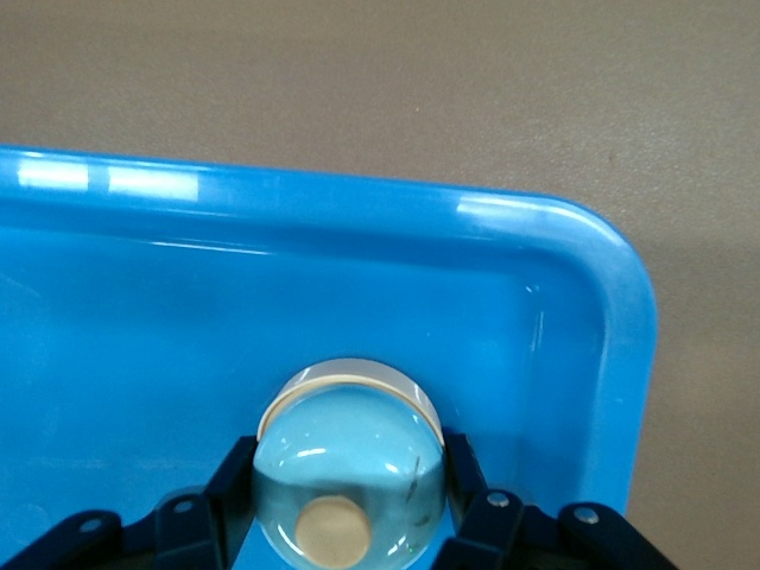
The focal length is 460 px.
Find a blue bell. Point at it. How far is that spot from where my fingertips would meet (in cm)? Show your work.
Where the fingertips would meet: at (352, 454), depth ≈ 16.4 cm
Blue bell: at (352, 470), depth ≈ 11.8 cm
Forward = object depth - fingertip depth = 11.8 - 16.4 = -4.6 cm
Right of the fingertips ≈ 0.3 cm
Down from the fingertips ≈ -1.2 cm
Total distance = sqrt(forward^2 + right^2 + down^2) = sqrt((-4.6)^2 + 0.3^2 + (-1.2)^2) = 4.8 cm
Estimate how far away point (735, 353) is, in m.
0.152
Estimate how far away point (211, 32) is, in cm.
14.3
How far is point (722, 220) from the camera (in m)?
0.147
